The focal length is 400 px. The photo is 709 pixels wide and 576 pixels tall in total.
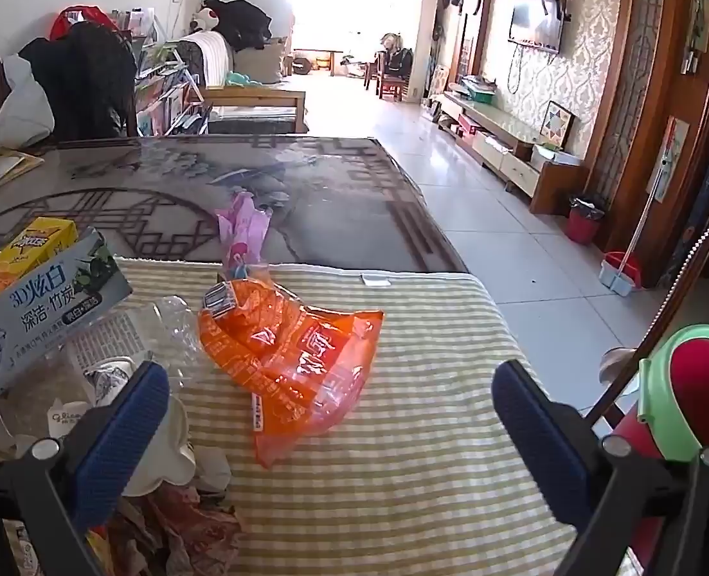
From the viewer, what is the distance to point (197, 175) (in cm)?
51.8

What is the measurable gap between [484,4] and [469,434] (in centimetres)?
414.5

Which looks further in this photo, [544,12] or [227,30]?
[227,30]

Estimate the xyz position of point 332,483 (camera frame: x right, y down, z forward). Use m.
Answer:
(-0.012, 0.116, 0.214)

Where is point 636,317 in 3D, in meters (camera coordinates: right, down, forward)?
(1.421, 0.184, 1.624)

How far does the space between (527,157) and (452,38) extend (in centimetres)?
222.6

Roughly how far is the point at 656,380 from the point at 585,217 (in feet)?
7.138

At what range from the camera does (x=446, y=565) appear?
0.580 ft

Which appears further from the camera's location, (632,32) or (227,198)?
(632,32)

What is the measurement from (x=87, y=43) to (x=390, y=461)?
3.264 ft

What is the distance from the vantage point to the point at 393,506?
0.205m

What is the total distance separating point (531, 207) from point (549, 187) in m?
0.188

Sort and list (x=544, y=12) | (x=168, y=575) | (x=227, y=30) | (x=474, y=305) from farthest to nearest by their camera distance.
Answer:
(x=227, y=30)
(x=544, y=12)
(x=474, y=305)
(x=168, y=575)

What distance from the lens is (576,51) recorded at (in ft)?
6.945

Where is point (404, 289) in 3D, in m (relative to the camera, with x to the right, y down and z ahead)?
(0.047, 0.002, 0.369)

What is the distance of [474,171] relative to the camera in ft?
9.262

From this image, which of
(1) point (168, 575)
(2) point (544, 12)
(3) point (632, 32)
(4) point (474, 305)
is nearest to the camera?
(1) point (168, 575)

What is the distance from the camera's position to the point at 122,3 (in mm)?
1122

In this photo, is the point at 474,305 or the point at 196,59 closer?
the point at 474,305

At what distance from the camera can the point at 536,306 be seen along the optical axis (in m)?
1.604

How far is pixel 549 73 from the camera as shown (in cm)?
245.3

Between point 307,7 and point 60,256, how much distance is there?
497.0 cm

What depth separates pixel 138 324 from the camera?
0.705 feet
